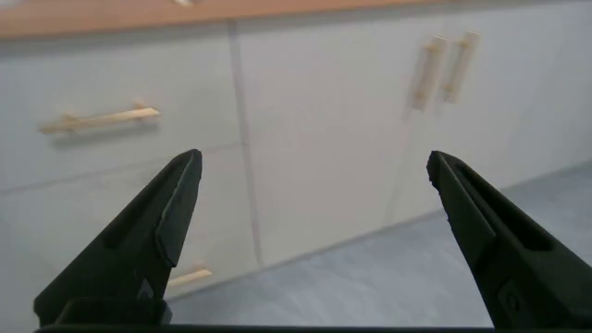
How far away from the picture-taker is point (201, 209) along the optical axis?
57.9 centimetres
